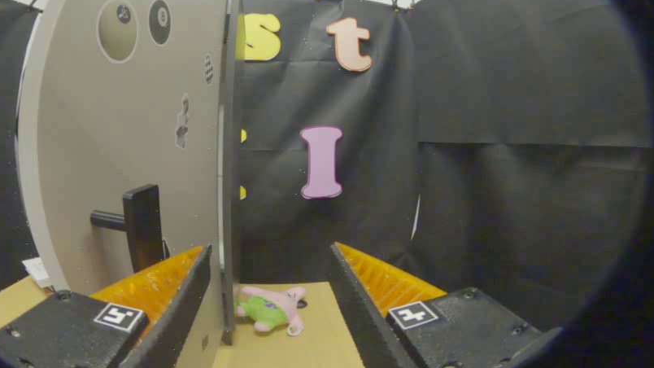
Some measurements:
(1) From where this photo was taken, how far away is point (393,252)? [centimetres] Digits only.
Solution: 106.2
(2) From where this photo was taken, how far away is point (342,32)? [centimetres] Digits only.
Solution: 84.1
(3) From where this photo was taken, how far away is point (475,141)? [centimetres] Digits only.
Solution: 72.3
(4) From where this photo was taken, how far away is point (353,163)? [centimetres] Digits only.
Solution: 95.7
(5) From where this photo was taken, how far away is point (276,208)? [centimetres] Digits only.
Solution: 92.3
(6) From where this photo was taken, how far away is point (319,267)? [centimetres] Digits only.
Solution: 102.7
